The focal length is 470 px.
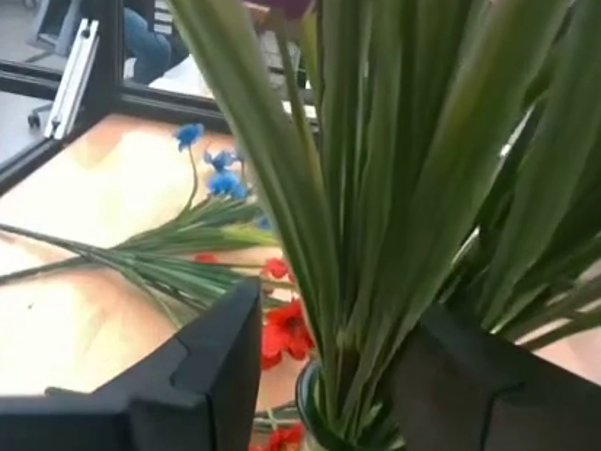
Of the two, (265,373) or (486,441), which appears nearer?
(486,441)

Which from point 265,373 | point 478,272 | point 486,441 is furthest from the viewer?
point 265,373

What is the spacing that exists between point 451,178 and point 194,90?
61.2 cm

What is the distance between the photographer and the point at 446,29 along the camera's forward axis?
0.066m

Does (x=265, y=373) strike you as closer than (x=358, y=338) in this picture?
No

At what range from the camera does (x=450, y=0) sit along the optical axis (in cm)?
6.4

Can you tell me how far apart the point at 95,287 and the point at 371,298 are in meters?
0.275

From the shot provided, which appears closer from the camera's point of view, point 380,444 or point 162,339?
point 380,444

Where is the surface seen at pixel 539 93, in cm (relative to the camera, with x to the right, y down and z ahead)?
(3.6, -2.0, 7.1)

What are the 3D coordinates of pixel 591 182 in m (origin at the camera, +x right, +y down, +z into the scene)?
(0.048, -0.007, 0.079)

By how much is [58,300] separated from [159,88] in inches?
15.77

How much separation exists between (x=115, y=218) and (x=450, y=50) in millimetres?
366

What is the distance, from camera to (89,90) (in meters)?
0.534

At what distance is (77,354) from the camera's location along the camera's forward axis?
0.264 metres

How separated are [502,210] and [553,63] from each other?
0.083 ft

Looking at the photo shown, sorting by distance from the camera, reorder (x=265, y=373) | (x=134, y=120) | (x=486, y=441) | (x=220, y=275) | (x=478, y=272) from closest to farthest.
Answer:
(x=486, y=441) < (x=478, y=272) < (x=265, y=373) < (x=220, y=275) < (x=134, y=120)

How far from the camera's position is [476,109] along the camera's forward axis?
2.66 inches

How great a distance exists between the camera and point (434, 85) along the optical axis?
0.070m

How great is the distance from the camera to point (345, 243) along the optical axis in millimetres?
84

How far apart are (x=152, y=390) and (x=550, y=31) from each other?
0.069m

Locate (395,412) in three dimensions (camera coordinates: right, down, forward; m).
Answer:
(0.019, 0.039, 0.097)

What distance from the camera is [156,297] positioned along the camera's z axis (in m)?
0.311

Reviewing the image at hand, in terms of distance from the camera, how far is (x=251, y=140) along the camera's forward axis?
74mm
